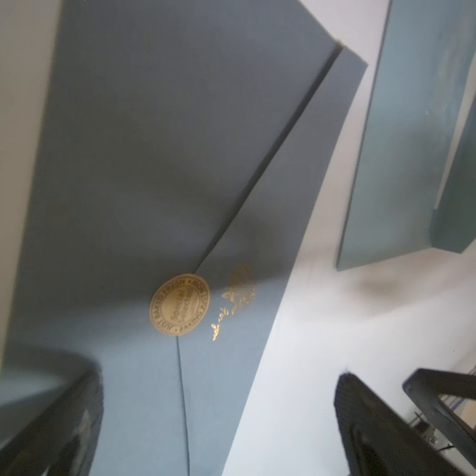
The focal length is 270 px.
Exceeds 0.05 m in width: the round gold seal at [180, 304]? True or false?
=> false
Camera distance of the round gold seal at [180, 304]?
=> about 105 mm
